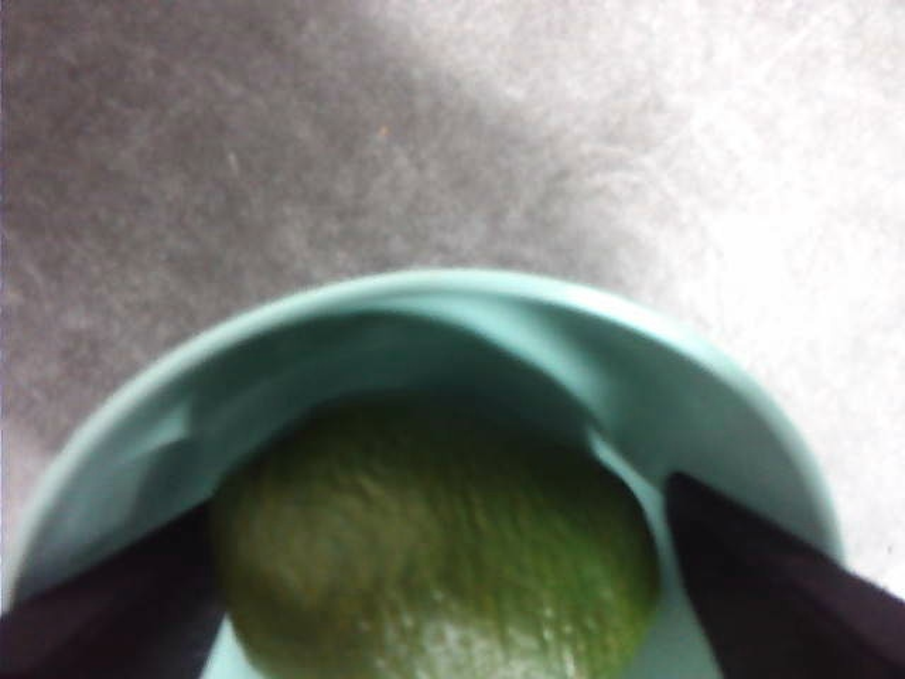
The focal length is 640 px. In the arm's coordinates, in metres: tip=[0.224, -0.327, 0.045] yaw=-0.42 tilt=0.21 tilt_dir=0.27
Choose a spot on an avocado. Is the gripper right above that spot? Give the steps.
Avocado: at (430, 543)
Spot straight below the gripper: (468, 494)
Offset right in the picture ~ -0.010 m
Offset up in the picture ~ 0.007 m (measured parallel to the ground, though from here the point appears below the landing spot)
Picture right, in the arm's axes = (cos(yaw), sin(yaw)) = (cos(-0.42), sin(-0.42)) = (0.913, -0.408)
Picture up, in the arm's axes = (-sin(yaw), cos(yaw)) = (0.408, 0.913)
Move = offset right * picture right + offset up * picture up = -0.010 * (0.913, -0.408) + 0.007 * (0.408, 0.913) = (-0.006, 0.010) m
New position = tip + move = (0.224, -0.327) + (-0.006, 0.010) = (0.218, -0.317) m
Distance to move = sqrt((-0.006)**2 + 0.010**2) = 0.012 m
Lined up (within 0.02 m)? 0.012 < 0.02, so yes
